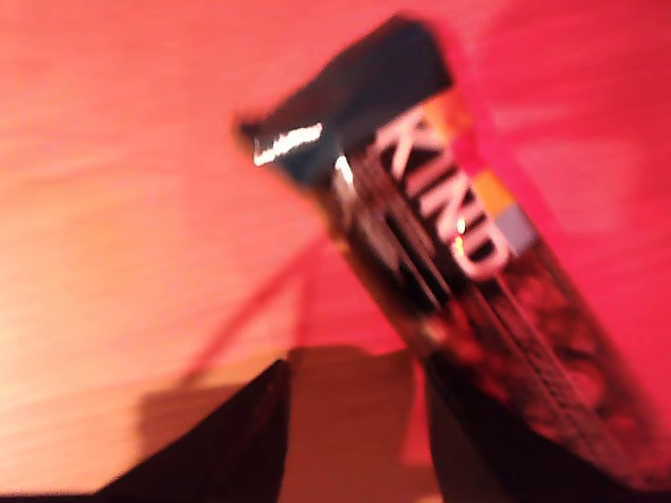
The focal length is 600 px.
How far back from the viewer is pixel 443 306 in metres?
0.13

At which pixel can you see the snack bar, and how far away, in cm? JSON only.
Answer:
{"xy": [472, 268], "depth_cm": 12.6}

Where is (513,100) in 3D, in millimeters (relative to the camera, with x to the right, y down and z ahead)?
(43, -37, 146)

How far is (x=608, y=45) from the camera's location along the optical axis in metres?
0.15

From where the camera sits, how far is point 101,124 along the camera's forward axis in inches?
5.44

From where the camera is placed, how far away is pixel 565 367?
13.2cm

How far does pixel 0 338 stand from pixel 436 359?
0.10 meters

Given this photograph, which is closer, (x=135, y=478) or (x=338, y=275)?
(x=135, y=478)

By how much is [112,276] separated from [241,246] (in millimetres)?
30

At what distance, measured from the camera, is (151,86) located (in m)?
0.14

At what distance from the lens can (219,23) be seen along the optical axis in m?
0.14

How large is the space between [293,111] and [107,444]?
0.289 ft

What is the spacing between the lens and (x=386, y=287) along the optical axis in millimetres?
138

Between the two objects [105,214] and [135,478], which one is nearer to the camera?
[135,478]

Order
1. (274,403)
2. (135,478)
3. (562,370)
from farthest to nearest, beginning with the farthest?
(562,370)
(274,403)
(135,478)

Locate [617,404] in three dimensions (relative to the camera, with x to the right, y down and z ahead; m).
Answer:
(0.064, 0.035, 0.137)

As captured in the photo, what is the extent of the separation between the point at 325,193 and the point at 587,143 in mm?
69

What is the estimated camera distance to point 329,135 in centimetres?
12.5
